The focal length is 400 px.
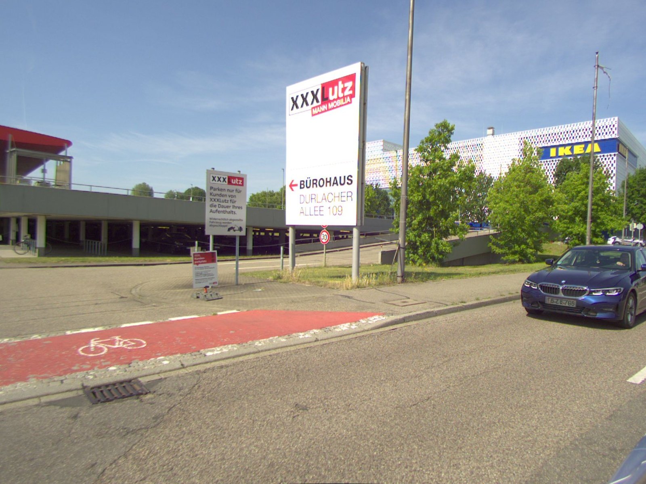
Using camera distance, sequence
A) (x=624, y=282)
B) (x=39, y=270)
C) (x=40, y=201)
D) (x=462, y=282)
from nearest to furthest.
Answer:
(x=624, y=282) < (x=462, y=282) < (x=39, y=270) < (x=40, y=201)

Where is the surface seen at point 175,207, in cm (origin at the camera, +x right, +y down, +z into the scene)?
(-890, -202, 2454)

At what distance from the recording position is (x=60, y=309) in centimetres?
824

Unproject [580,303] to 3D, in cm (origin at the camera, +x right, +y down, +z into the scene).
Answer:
(464, 106, 707)

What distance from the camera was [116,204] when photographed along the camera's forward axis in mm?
22419

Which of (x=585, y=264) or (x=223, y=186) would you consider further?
(x=223, y=186)

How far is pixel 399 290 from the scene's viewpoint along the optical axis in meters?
10.2

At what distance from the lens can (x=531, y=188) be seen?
83.9 ft

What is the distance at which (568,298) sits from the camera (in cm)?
718

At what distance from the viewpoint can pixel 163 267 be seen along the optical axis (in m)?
19.1

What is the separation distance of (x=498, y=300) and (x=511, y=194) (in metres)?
18.9

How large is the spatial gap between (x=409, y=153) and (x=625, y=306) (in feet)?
21.7

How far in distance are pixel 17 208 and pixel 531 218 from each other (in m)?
28.1

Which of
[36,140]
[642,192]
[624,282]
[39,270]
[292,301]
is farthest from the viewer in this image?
[642,192]

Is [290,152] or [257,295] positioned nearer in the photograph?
[257,295]

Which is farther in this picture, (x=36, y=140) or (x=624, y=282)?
(x=36, y=140)

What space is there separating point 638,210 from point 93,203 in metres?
91.9

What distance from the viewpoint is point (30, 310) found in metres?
8.06

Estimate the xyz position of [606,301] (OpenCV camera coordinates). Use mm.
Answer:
(4870, 993, 6729)

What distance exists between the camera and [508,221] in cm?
2591

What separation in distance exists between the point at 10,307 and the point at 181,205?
17.1 metres

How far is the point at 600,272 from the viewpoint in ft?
24.3

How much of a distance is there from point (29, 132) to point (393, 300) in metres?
38.3
